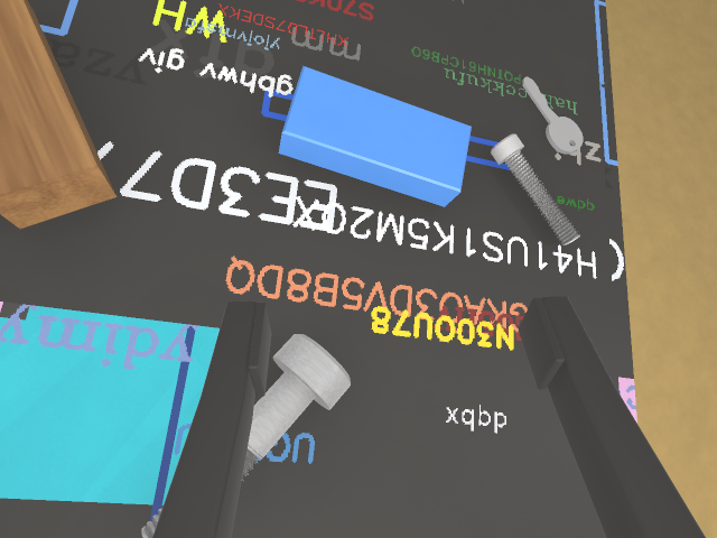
If the end effector travels 20 cm straight along where it's pointed, does it stop short of the key at pixel 557,124? Return a boolean. -> false
How much reach is still needed along the approach axis to get level with the spot at 538,266 (cm)? Number only. -> 7.8
What side-to-side motion aligns the claw with the spot at 161,288 (cm)? Number only. Use signs: + is left. -> 9.2
Before grasping the block at pixel 40,129, should you move the gripper right? Return a boolean. -> false
Give me the side offset to the key at pixel 557,124, measured from the fingertips. (Unit: cm) Number only. Use signs: + is left. -> -10.8
